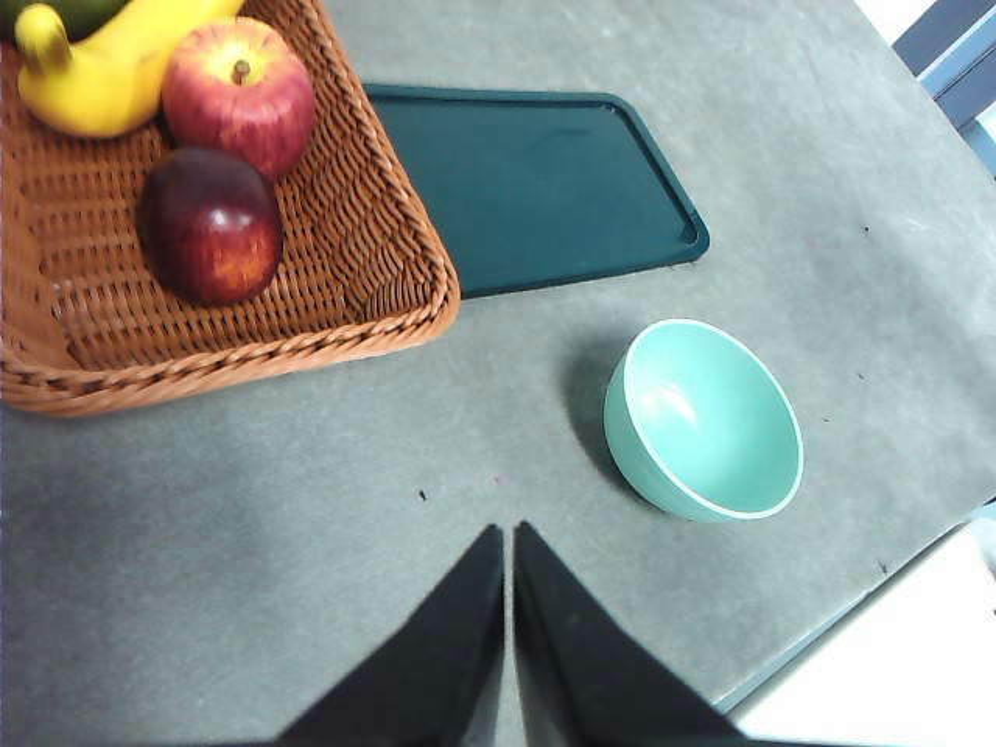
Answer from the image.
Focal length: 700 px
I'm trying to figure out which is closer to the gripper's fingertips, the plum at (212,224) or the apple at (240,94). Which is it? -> The plum.
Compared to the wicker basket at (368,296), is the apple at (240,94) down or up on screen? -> Up.
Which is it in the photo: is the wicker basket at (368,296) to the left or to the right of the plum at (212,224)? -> Right.
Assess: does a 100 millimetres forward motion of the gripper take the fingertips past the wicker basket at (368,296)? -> No.
